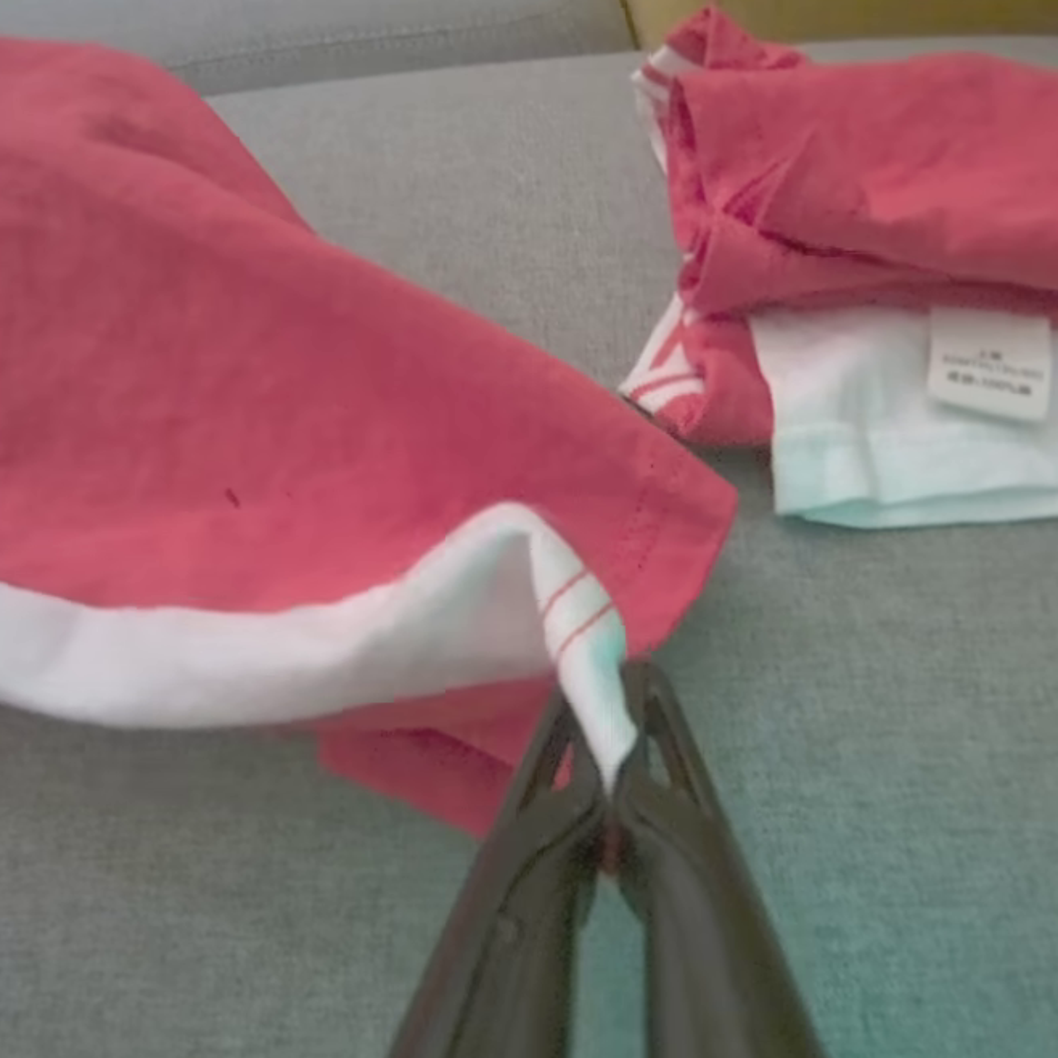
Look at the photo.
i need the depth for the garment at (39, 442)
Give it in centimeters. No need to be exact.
around 15 cm
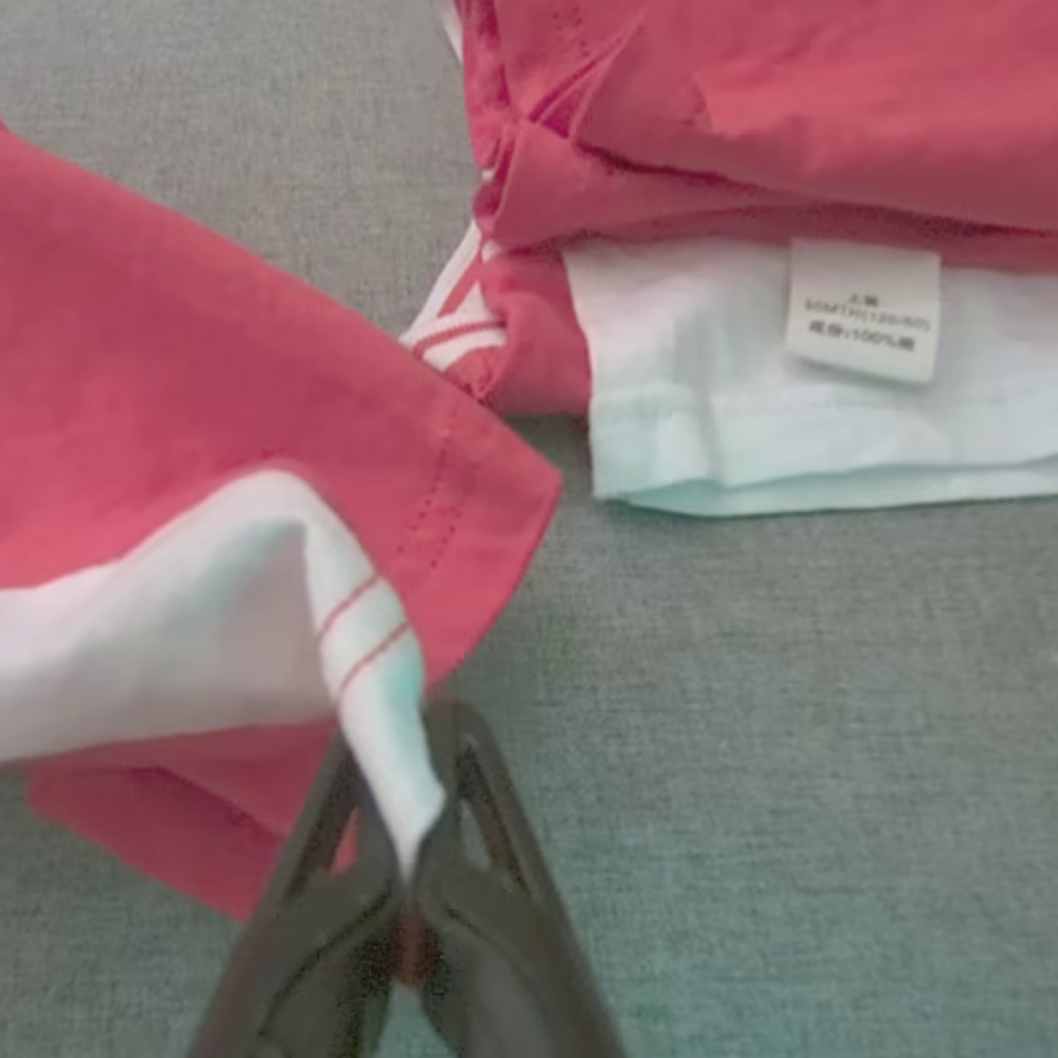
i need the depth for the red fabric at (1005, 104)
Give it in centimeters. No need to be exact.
around 18 cm
